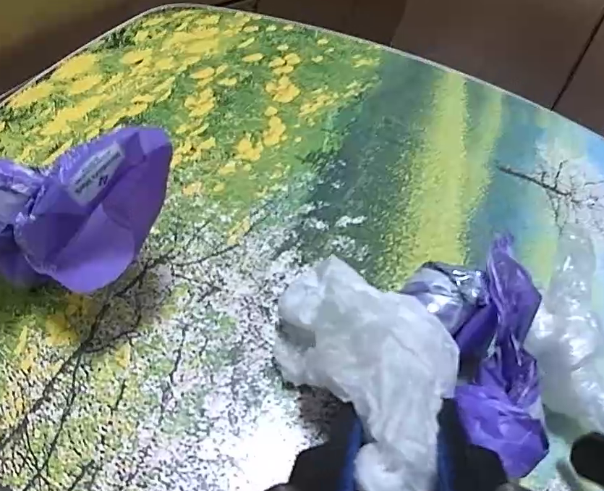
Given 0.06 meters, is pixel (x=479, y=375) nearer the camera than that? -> No.
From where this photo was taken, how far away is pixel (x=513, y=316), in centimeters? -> 13.0 centimeters.
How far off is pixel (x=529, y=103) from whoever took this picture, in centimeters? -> 33.1 centimeters.
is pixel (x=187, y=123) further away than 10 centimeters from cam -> Yes.
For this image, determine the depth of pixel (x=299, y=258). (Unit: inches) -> 7.2 inches.
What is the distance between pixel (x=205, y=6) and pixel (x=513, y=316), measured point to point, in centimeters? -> 38.7 centimeters.
